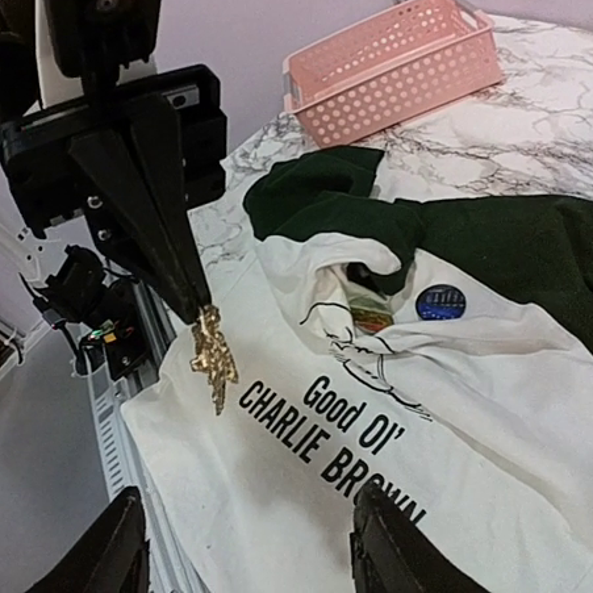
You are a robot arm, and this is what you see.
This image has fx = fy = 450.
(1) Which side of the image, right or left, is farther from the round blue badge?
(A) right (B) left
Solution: (B) left
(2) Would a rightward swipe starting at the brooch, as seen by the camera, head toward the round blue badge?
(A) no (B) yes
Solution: (B) yes
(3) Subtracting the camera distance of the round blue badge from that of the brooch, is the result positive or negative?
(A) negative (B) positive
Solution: (A) negative
